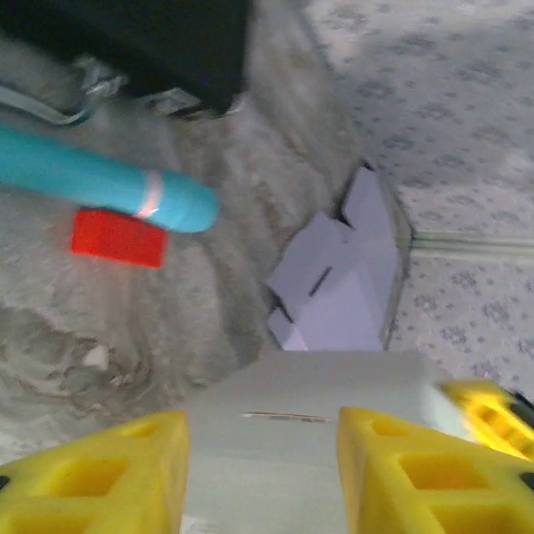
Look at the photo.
Prompt: How far into the scene is the red block, counting from the camera in inches? Round it.
Response: Around 11 inches.

